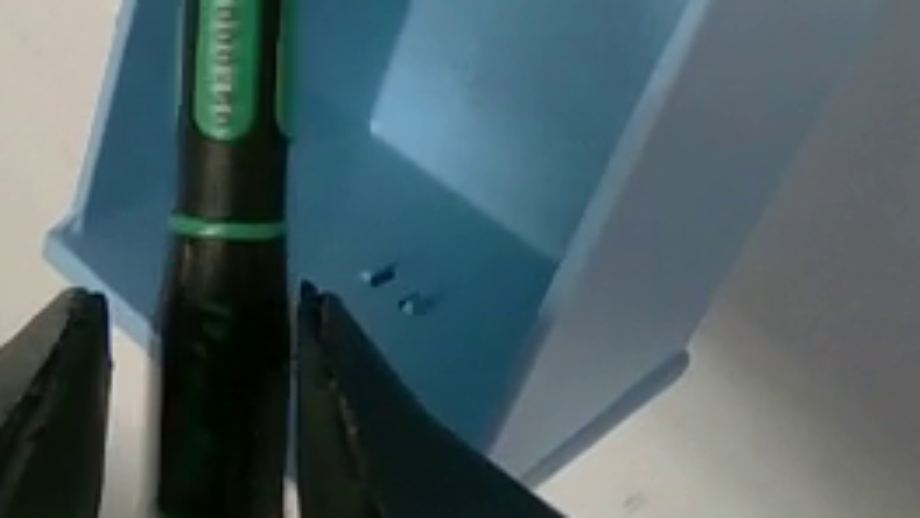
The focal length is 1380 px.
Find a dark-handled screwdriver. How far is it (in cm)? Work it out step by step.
Location: (229, 187)
Opposite edges: (179, 89), (288, 92)
Size in pixels = sqrt((288 - 179)**2 + (92 - 89)**2) = 109 px
Physical size ~ 1.2 cm
Depth = focal length * physical size / size in pixels = 1380 * 1.2 / 109 = 15.2 cm
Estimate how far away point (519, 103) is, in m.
0.226
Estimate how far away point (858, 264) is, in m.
0.276
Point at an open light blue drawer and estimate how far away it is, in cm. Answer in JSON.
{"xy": [610, 8], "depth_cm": 21.0}
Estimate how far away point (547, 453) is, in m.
0.186
